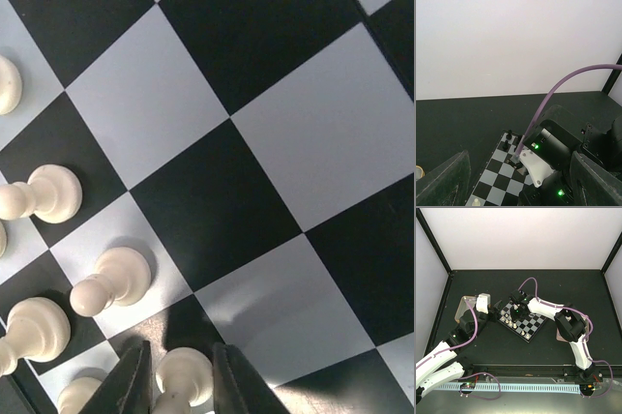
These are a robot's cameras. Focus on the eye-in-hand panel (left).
Describe the move, relative to the hand, that would put the fingertips at the bishop near column 11, row 346.
[A] right: 1.8 inches, up: 0.0 inches, forward: 0.2 inches
[B] left: 1.8 inches, up: 0.0 inches, forward: 0.2 inches

[B]

